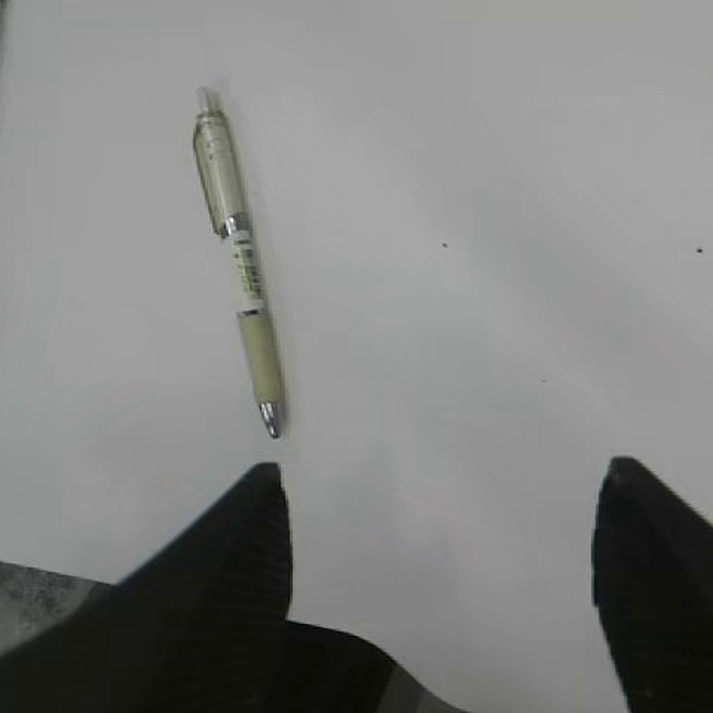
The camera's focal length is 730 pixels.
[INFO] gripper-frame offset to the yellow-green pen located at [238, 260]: 0.081m to the left, 0.028m down, 0.194m forward
